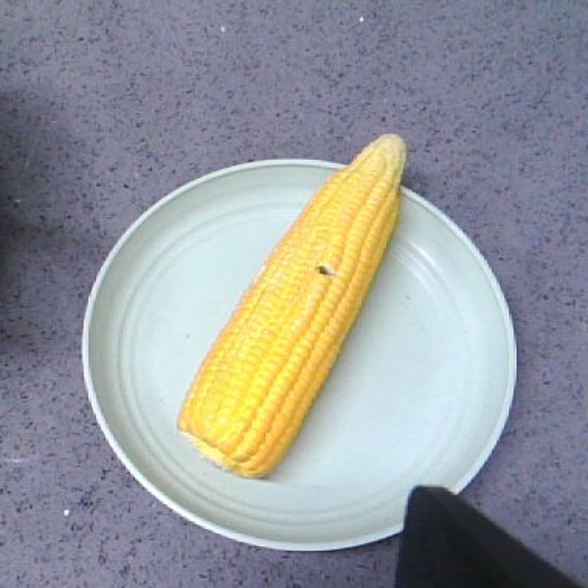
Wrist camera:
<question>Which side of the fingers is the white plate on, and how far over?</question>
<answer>Probably 10.0 centimeters to the right.</answer>
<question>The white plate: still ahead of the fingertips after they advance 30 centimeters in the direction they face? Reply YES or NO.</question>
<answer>NO</answer>
